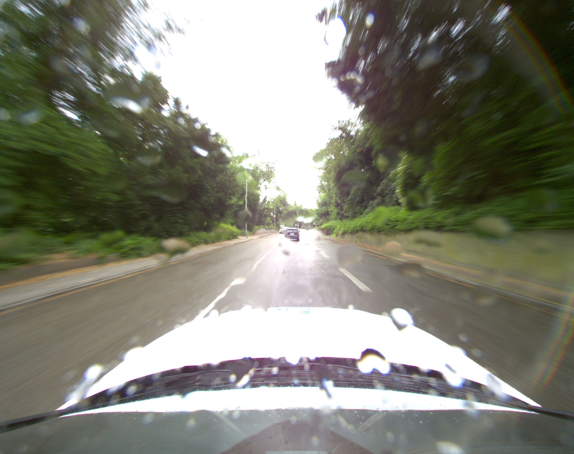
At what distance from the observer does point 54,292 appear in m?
5.54

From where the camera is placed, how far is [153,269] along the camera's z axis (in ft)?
29.3

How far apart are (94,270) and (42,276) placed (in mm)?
1310

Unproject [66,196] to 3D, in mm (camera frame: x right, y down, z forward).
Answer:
(-8459, -1088, 8097)

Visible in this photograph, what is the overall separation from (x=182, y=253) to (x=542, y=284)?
15504 mm

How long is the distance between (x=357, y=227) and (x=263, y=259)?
40.2 feet

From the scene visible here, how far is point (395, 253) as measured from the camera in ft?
39.8

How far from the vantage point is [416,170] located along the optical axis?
1104 centimetres

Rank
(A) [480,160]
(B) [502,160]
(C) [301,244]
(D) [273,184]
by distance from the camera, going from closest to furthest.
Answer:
(B) [502,160] → (A) [480,160] → (C) [301,244] → (D) [273,184]

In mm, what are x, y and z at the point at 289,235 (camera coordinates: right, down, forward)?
(-218, 1108, 25527)

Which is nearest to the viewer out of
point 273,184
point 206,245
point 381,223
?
point 381,223

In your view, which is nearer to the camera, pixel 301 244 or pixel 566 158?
pixel 566 158

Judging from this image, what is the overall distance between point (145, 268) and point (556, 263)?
42.1 ft

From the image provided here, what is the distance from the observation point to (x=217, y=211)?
26.4 metres

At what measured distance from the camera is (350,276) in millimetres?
6933

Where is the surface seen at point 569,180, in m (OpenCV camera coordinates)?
(6.54, -1.05, 5.05)

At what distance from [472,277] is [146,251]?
46.9ft

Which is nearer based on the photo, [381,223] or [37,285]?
[37,285]

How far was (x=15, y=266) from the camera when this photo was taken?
6446 mm

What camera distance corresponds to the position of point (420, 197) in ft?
37.0

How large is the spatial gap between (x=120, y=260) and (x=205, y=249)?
19.9 ft

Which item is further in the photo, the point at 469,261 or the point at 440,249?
the point at 440,249

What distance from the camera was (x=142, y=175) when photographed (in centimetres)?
1103
